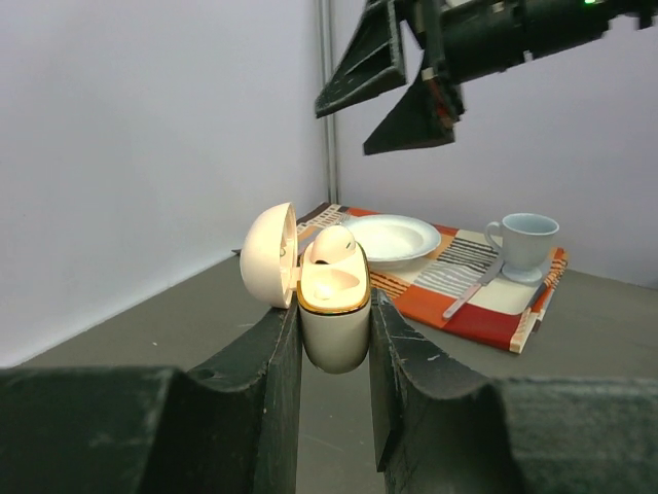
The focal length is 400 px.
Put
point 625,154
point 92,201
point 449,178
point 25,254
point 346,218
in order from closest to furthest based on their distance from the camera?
point 25,254 → point 92,201 → point 625,154 → point 449,178 → point 346,218

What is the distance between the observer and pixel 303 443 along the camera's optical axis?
16.66 inches

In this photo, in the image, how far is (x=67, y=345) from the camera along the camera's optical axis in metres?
0.582

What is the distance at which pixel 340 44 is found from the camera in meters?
0.898

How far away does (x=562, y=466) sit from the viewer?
0.094 feet

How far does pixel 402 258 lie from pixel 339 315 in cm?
58.8

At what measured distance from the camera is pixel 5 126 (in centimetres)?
50.3

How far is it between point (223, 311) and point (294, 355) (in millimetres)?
567

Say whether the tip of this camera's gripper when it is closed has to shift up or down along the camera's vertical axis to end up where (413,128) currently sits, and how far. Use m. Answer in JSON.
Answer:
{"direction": "up", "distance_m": 0.130}

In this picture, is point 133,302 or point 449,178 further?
point 449,178

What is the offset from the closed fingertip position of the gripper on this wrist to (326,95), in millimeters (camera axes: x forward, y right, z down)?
(159, -7, -136)

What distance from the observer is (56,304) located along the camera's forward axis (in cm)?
59.9

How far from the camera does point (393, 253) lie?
774mm

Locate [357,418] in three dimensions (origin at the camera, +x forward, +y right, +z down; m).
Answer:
(0.449, 0.026, 0.191)

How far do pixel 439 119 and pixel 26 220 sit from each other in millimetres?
555

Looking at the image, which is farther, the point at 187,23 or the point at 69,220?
the point at 187,23

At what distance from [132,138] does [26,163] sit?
149 mm

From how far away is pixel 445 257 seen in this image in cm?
75.6

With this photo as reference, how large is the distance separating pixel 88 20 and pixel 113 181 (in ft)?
0.733

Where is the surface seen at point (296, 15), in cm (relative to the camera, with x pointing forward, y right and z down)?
(83.6, -7.9, -48.6)

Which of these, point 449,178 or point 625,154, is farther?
point 449,178

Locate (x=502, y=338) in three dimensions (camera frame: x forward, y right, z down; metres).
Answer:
(0.536, 0.225, 0.121)

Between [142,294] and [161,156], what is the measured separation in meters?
0.241

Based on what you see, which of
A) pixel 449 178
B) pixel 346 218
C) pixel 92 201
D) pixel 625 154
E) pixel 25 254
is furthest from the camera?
pixel 346 218

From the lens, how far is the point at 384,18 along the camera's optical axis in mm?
287

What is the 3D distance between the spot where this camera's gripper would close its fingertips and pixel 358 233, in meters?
0.683

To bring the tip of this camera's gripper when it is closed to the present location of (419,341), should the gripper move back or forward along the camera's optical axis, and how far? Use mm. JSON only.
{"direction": "back", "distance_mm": 54}
